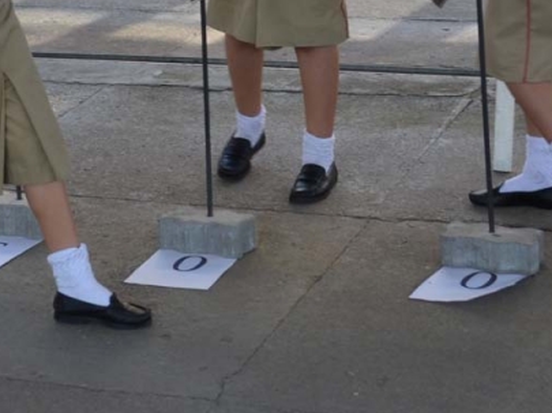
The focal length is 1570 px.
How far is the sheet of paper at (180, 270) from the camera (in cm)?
416.0
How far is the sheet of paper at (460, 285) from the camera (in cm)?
393.4
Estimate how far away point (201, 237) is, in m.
4.254
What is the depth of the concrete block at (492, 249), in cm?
401.2
